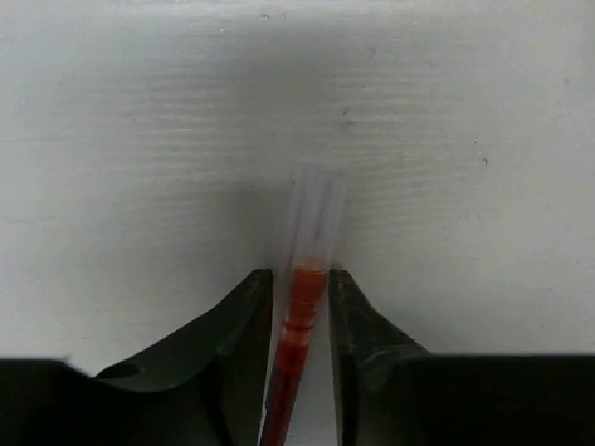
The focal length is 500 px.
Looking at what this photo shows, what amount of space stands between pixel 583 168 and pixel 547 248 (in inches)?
1.03

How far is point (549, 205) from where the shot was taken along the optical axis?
0.145 meters

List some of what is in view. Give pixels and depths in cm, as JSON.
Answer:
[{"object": "thin red pen", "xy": [291, 352], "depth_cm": 15.5}]

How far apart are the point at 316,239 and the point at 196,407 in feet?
0.271

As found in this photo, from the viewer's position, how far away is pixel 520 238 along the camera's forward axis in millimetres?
148

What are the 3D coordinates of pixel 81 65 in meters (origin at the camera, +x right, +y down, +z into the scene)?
(-0.054, -0.039, 0.125)

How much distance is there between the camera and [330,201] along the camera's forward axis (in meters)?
0.141

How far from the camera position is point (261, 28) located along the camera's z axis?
12.3 centimetres

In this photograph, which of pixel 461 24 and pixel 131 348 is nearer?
pixel 461 24

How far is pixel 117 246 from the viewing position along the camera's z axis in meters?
0.145

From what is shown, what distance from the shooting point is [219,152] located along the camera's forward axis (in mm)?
135

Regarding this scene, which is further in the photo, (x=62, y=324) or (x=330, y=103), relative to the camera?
(x=62, y=324)

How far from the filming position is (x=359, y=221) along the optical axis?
0.144 m

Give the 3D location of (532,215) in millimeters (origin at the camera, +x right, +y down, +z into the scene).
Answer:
(71, -2, 146)

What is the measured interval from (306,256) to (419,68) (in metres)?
0.062

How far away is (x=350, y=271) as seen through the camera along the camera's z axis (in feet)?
0.495

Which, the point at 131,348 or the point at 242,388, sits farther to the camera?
the point at 131,348

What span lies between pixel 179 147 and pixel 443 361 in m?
0.111
